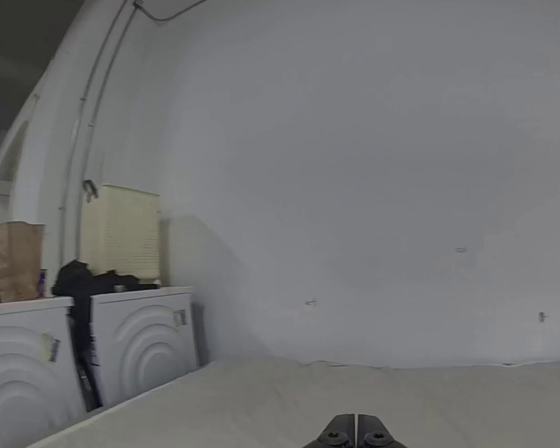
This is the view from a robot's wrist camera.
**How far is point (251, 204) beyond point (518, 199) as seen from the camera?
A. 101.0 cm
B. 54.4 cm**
B

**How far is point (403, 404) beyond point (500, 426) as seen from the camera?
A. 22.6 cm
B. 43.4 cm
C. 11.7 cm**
A

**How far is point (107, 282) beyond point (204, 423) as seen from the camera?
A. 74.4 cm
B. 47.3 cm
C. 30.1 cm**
B

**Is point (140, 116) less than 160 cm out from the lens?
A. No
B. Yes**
A

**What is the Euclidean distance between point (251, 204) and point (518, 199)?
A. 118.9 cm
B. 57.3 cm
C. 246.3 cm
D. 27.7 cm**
A

